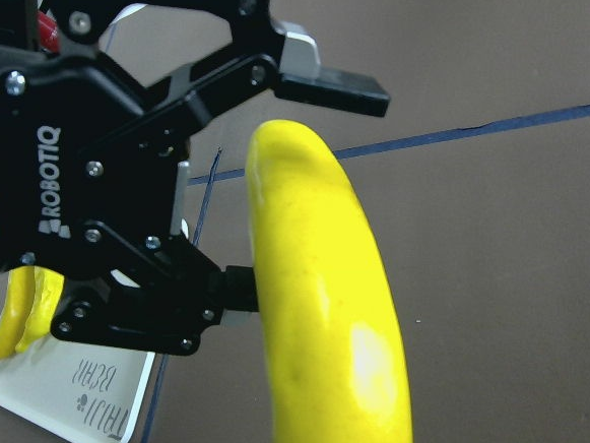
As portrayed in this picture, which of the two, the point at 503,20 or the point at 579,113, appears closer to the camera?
the point at 579,113

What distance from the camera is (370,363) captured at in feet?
0.375

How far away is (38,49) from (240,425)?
34.0cm

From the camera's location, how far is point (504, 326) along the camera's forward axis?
311 mm

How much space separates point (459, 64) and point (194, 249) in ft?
1.097

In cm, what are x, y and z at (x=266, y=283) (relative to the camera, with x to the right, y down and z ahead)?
(-0.8, 1.8, 13.4)

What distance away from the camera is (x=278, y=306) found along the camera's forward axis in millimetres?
127

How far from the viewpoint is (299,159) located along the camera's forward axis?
16.1 cm

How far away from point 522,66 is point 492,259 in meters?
0.161

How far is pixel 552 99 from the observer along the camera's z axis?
350mm

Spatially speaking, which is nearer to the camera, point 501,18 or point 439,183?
point 439,183

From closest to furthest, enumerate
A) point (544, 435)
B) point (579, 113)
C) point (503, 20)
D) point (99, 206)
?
point (99, 206) < point (544, 435) < point (579, 113) < point (503, 20)

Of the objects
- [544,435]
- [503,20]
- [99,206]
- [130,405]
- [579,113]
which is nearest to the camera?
[99,206]

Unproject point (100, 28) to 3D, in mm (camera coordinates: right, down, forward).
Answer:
(-53, -53, 127)

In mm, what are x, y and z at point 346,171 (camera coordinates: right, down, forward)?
(48, -47, 438)

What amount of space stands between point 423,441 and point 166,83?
0.281 meters

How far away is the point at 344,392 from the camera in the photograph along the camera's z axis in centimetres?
11.1

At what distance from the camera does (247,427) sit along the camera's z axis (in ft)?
1.294

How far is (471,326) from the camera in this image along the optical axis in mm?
322

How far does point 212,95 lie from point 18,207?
7.0cm

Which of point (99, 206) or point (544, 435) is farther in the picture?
point (544, 435)

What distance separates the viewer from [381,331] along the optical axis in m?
0.121
